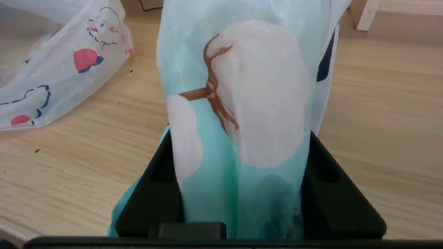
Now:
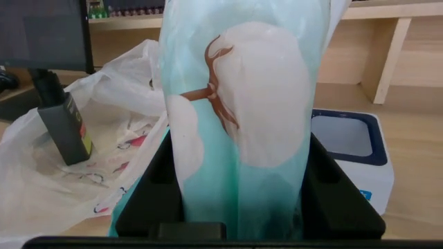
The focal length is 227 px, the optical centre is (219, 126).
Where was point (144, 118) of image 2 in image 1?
hidden
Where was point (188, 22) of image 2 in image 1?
moved
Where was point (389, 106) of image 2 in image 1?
[374, 33]
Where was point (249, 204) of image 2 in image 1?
moved
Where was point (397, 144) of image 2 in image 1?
[367, 75]
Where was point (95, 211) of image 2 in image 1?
out of view
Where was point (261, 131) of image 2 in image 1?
moved
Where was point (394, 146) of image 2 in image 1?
[362, 78]
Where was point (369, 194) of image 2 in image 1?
hidden
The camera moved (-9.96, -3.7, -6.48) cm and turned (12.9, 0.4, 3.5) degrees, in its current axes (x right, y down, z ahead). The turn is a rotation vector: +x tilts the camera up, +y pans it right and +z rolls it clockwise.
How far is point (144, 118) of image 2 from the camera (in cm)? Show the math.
Match in image 1: hidden, so can't triangulate
Estimated depth ~ 44.8 cm
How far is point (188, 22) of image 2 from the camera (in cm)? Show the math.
Match in image 1: it moved, so can't triangulate
Estimated depth ~ 7.6 cm
